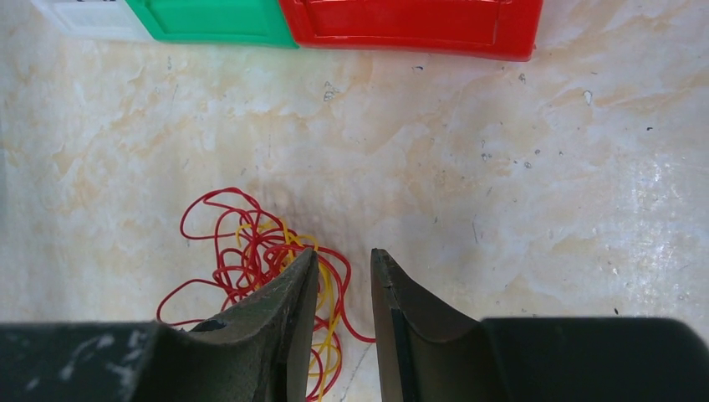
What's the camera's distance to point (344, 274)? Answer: 23.1 cm or so.
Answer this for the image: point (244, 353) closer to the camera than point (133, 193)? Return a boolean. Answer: true
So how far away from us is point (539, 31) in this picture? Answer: Somewhere near 17.2 cm.
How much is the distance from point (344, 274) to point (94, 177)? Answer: approx 28.6 cm
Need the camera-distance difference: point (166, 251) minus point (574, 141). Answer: Estimated 14.1 cm.
